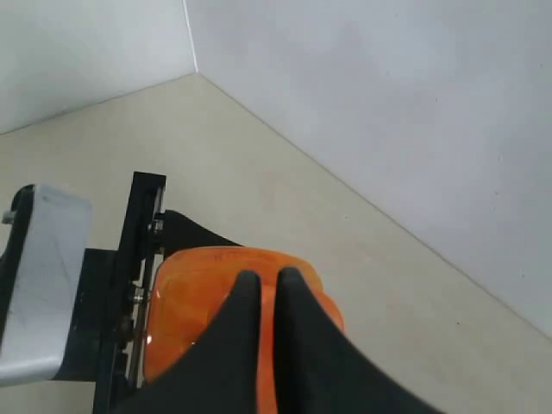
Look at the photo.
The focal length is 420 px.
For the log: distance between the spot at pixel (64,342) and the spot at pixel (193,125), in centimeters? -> Best guess: 55.9 cm.
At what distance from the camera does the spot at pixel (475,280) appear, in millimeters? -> That's 444 mm.
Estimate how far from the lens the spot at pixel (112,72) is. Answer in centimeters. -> Its depth is about 79.2 cm.
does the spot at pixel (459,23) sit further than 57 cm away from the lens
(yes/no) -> no
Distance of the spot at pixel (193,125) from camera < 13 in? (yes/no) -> no
